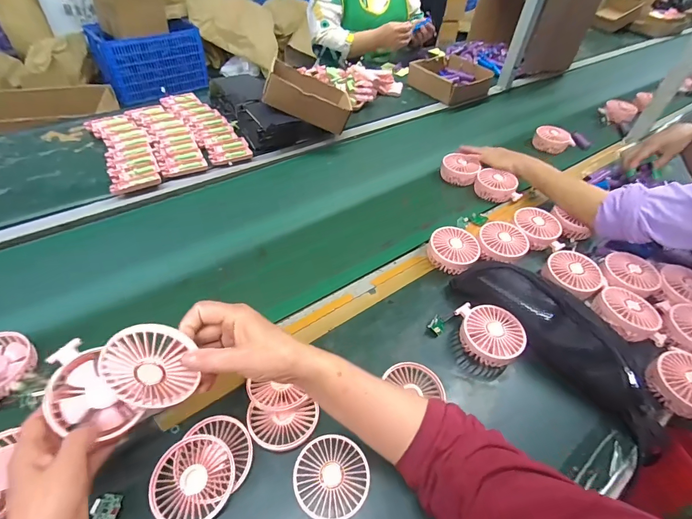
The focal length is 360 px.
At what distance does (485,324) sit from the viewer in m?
0.530

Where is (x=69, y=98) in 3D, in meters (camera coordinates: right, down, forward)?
(-0.944, -0.547, 1.227)

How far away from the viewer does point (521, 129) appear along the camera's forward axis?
4.181ft

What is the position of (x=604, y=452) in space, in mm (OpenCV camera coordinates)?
(340, 255, 473)

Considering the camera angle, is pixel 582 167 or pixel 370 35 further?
pixel 370 35

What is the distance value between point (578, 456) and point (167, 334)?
0.524m

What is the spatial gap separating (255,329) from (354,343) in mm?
224

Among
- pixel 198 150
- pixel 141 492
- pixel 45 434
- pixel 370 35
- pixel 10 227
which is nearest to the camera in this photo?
pixel 45 434

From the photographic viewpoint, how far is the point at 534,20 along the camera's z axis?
46.49 inches

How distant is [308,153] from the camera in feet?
2.998

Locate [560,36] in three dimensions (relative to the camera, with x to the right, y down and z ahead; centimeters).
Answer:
(76.7, -79.9, 128.7)

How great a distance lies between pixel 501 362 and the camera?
1.674 feet

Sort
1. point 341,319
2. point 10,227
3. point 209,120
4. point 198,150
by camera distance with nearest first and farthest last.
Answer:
point 341,319 → point 10,227 → point 198,150 → point 209,120

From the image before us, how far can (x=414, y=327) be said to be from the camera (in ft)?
1.875

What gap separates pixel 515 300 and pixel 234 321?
0.420 metres

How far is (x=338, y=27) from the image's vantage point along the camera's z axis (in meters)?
1.281

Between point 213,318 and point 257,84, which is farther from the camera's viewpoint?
point 257,84

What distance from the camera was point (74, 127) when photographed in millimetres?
912

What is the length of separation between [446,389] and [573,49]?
5.122 feet

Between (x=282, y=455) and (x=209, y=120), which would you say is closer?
(x=282, y=455)

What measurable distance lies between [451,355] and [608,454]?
0.228m

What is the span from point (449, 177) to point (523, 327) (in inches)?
16.86

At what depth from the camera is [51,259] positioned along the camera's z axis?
0.648 m
